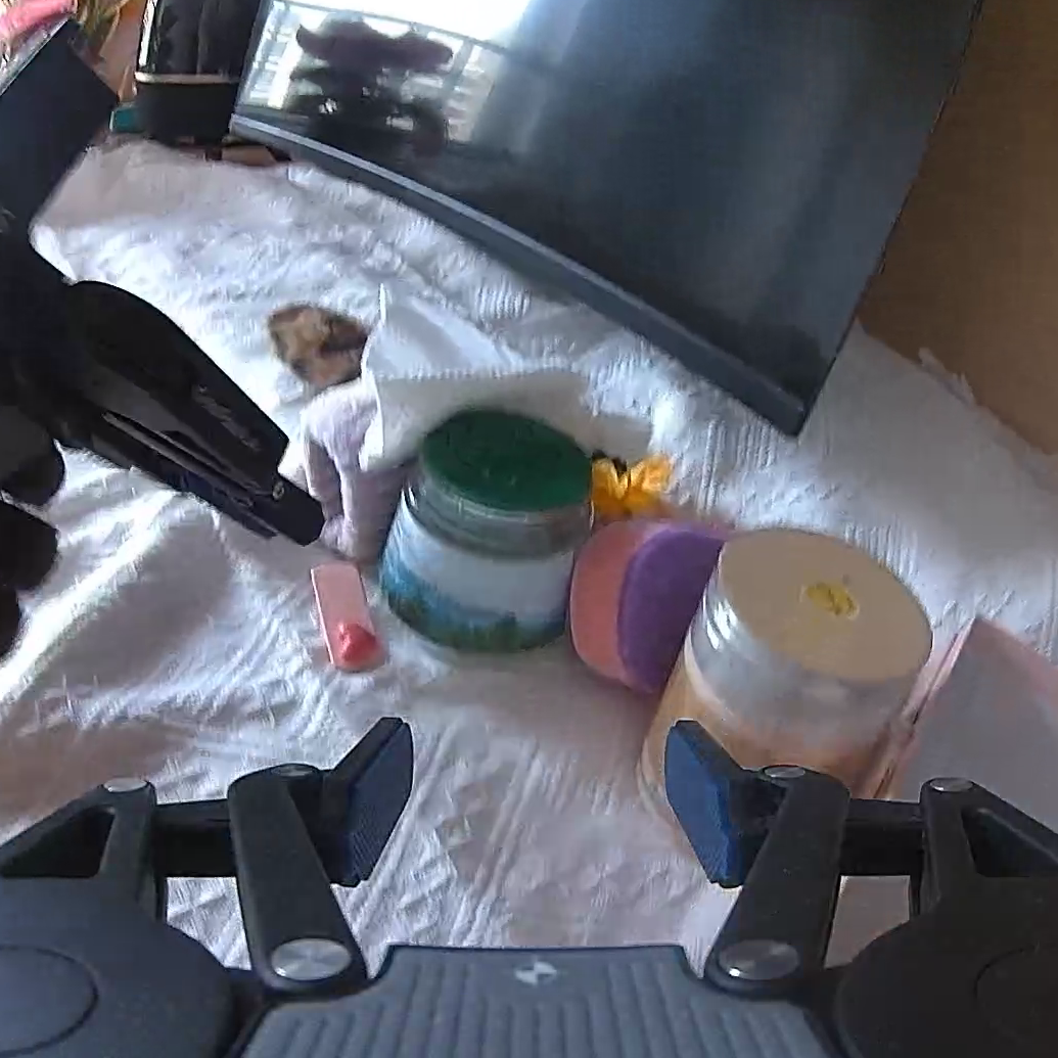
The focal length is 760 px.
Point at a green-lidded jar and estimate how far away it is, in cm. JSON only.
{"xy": [494, 518], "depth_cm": 25.7}
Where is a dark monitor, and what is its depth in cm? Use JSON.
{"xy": [676, 89], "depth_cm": 34.1}
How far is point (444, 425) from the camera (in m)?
0.277
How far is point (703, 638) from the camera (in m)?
0.222
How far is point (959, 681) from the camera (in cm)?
29.4
